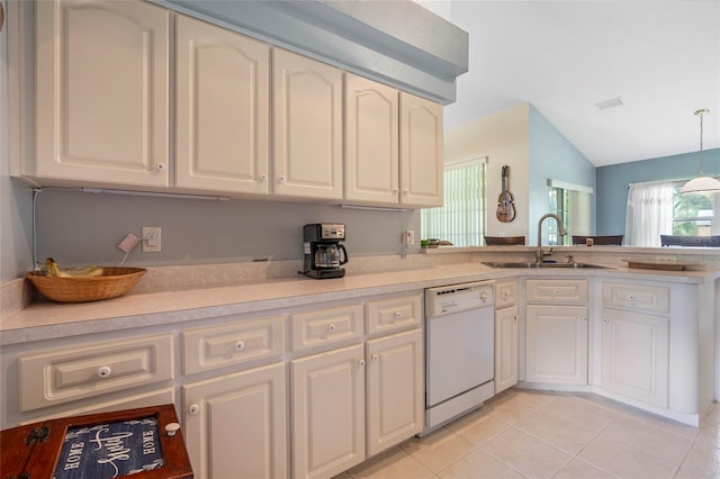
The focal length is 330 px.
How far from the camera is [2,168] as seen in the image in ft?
3.49

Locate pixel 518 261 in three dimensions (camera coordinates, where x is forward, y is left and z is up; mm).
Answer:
(2906, -1400, -194)

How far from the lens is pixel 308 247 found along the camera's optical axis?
1.93 meters

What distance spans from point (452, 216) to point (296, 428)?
5.23 meters

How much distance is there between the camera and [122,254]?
1515mm

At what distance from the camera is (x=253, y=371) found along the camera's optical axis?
1.25 metres

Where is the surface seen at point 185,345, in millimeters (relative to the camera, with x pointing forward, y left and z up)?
(1121, 598, -363)

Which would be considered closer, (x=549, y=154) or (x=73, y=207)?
(x=73, y=207)

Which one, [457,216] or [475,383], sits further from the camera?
[457,216]

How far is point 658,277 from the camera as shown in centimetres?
199

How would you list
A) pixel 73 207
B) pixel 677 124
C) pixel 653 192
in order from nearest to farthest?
pixel 73 207
pixel 677 124
pixel 653 192

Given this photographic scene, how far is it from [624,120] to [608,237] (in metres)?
2.88

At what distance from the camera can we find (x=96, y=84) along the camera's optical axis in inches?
48.7

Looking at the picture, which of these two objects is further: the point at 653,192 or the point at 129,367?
the point at 653,192

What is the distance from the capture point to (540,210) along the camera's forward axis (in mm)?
5062

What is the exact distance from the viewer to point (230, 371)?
1.21 metres

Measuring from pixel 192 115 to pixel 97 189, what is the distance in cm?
54

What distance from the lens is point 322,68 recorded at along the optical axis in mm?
1796

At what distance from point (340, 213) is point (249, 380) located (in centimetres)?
124

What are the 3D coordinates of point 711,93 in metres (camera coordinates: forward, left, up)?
(3.99, -4.28, 1.77)

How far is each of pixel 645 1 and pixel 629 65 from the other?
98cm

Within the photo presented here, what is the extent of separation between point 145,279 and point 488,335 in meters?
1.97

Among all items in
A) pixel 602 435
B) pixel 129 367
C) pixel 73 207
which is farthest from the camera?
pixel 602 435
